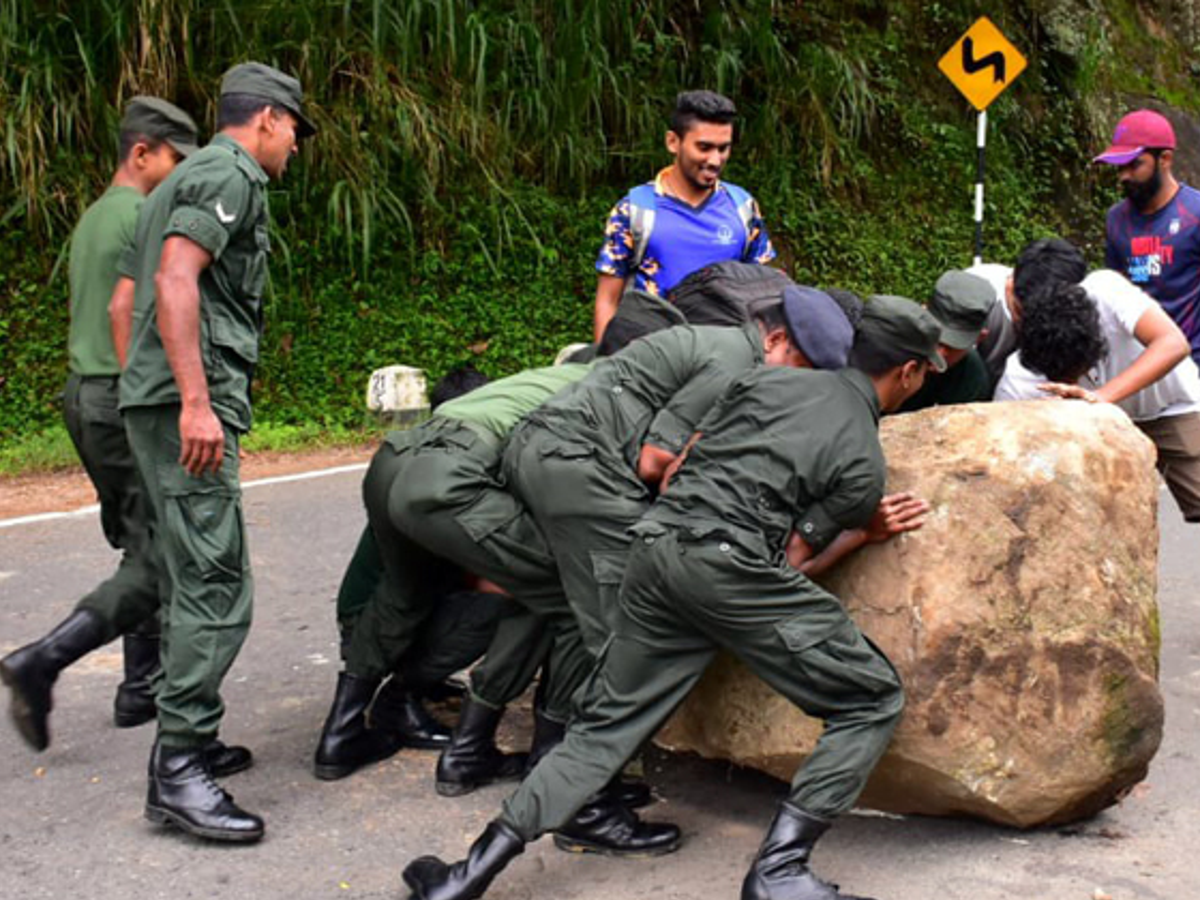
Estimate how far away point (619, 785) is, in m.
4.336
